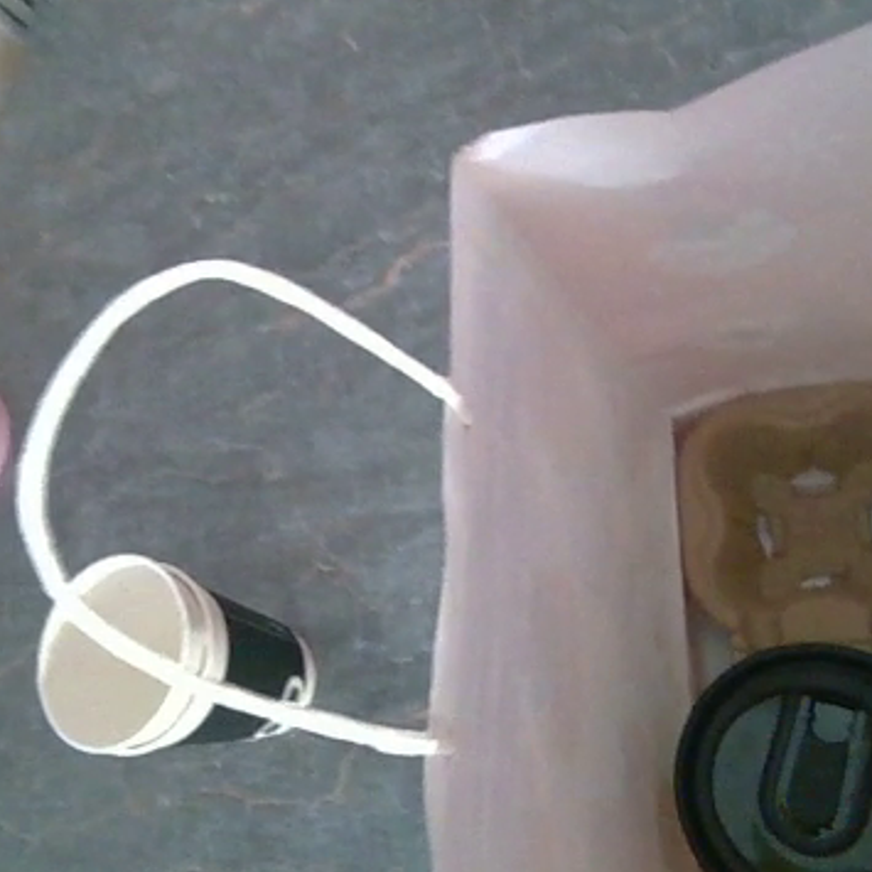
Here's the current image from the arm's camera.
(1) which object is farther from the fingertips, the brown cardboard carrier or the open paper bag seen at (593,686)? choose one please.
a) the brown cardboard carrier b) the open paper bag
Solution: a) the brown cardboard carrier
(2) Does the takeout coffee fall inside a 10 cm radius around the gripper's fingertips?
a) Yes b) No
Solution: b) No
